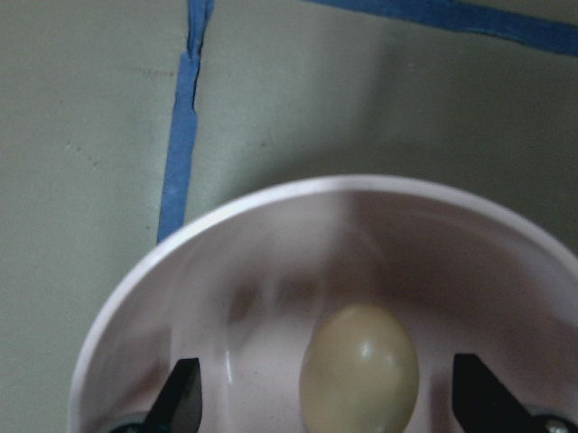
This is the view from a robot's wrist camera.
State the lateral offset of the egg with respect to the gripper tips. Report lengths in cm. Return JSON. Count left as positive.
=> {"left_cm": -1.1}
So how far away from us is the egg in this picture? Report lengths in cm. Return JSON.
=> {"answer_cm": 14.1}
